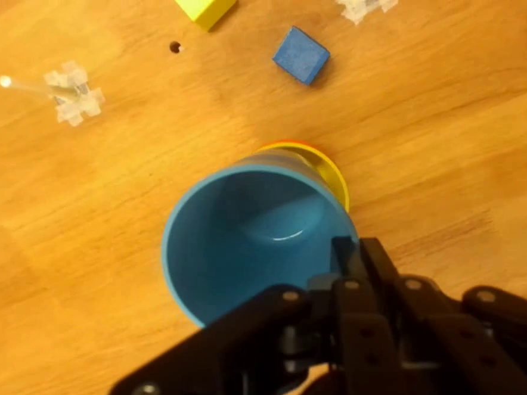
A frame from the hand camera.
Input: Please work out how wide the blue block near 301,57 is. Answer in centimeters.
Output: 3.4
